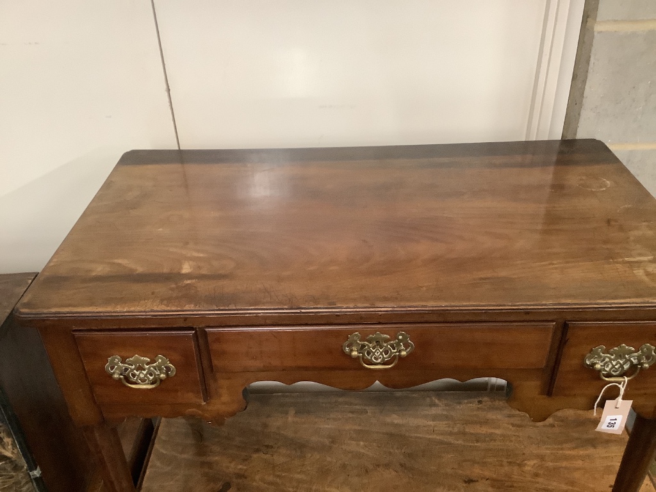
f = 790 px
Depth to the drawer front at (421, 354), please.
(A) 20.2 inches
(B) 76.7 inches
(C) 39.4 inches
(C)
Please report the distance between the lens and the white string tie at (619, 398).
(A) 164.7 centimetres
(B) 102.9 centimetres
(B)
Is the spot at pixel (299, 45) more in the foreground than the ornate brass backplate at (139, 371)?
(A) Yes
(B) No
(B)
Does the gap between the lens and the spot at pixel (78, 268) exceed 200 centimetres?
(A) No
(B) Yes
(A)
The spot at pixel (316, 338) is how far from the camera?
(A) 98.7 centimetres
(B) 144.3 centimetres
(A)
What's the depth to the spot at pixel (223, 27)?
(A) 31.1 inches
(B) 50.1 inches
(B)
